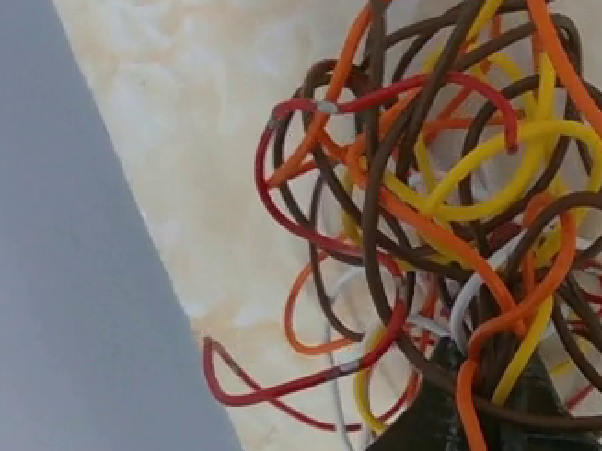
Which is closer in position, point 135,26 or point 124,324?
point 135,26

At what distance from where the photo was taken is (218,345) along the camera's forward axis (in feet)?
0.705

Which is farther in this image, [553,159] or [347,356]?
[347,356]

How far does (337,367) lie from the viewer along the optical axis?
0.184 meters

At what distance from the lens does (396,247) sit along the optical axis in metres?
0.128

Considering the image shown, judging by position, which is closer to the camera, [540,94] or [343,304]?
[540,94]

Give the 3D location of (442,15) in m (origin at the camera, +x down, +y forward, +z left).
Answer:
(-0.038, 0.145, -0.026)

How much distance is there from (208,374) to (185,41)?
8.6cm

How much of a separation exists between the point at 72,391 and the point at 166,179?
0.075 meters

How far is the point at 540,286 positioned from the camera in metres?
0.109

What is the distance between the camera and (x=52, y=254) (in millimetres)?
242

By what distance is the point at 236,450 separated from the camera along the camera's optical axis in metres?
0.235

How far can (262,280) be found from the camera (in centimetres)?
19.8

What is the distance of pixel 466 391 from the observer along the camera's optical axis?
0.358ft

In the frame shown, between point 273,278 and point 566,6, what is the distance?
0.315 feet

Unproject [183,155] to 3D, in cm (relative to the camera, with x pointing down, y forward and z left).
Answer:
(-1.6, 19.9, 2.6)

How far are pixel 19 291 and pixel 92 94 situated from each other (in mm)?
63
